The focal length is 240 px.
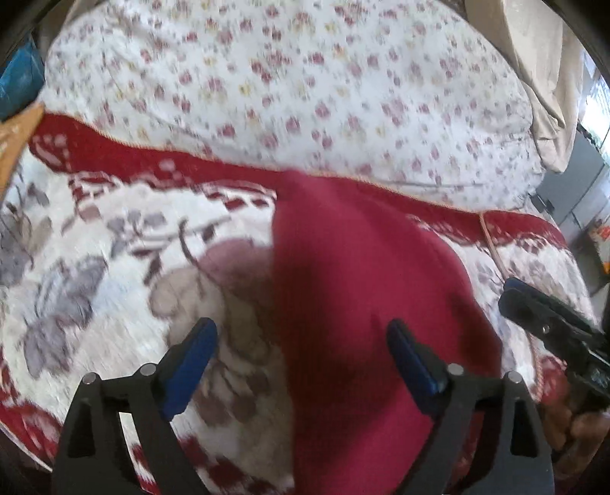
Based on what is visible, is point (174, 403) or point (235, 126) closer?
point (174, 403)

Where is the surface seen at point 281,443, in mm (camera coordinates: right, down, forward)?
(-14, 134, 127)

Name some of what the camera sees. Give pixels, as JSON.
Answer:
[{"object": "dark red small garment", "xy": [366, 289]}, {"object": "beige curtain", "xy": [541, 68]}, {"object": "red-and-white flowered blanket", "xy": [95, 274]}]

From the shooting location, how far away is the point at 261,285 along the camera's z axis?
0.206 meters

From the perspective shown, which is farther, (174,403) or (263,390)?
(263,390)

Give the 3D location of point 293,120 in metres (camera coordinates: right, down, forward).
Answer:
(-0.015, -0.233, 0.355)

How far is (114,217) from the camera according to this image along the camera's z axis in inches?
7.82

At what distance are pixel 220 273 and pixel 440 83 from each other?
0.587m

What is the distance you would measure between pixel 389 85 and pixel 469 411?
0.512 m

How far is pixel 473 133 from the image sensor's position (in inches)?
16.94

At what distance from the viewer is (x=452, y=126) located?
0.413m

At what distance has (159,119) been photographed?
1.018 feet

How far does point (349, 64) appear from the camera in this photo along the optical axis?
1.058ft

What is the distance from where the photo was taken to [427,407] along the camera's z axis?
6.2 cm

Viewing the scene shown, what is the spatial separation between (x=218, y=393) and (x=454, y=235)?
46.6 cm

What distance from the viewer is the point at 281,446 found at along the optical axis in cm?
12.5

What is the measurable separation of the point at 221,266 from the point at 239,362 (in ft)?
0.296

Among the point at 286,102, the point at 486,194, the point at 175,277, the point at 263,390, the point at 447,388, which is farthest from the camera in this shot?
the point at 486,194
